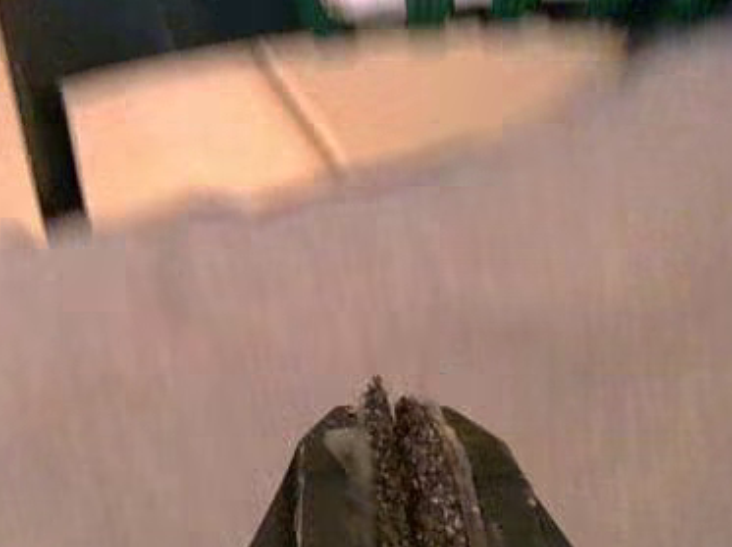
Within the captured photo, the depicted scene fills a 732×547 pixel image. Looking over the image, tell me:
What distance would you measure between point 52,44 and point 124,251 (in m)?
0.096

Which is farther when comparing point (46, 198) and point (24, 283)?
point (46, 198)

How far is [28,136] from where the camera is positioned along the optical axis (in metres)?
0.338

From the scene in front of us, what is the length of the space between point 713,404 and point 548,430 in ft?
0.196

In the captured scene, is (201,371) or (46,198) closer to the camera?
(201,371)

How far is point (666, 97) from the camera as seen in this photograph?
0.302 m

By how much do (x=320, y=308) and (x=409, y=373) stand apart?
0.120ft

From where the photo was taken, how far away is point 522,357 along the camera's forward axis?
263 millimetres

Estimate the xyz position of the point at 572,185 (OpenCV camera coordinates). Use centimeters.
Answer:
(7.2, -3.1, 28.9)

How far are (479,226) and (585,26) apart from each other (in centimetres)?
9.3

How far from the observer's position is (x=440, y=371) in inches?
10.23

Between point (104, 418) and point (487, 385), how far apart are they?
0.128 m

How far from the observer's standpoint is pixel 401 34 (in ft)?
1.014

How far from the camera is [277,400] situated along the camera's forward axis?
0.256 meters

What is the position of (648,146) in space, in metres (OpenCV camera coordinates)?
(0.100, -0.045, 0.294)

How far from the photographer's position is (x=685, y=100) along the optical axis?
0.982 ft

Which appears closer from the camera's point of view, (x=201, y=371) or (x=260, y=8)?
(x=201, y=371)

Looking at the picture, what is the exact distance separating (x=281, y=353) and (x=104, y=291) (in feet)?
0.232

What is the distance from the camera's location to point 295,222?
0.297 m

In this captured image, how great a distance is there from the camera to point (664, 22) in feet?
1.015

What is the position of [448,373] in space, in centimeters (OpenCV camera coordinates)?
(2.7, 3.3, 26.0)
